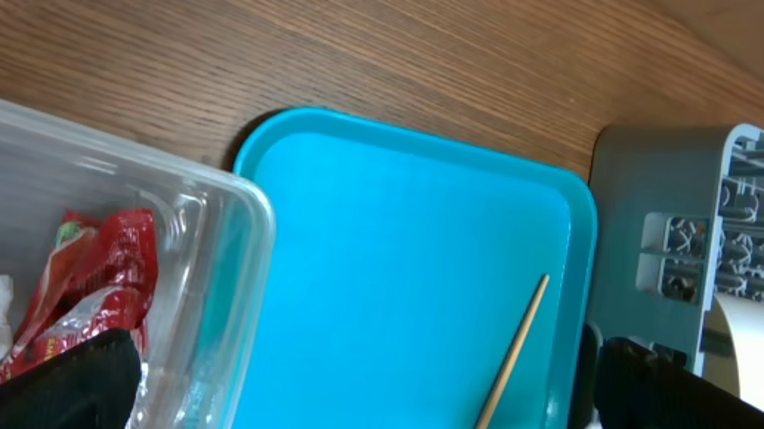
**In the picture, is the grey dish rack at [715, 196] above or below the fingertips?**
above

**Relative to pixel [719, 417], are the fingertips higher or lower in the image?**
higher

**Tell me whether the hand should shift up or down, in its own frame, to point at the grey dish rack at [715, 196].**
down

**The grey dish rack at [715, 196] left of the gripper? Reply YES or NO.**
NO

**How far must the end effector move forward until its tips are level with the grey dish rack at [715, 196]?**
22.3 centimeters

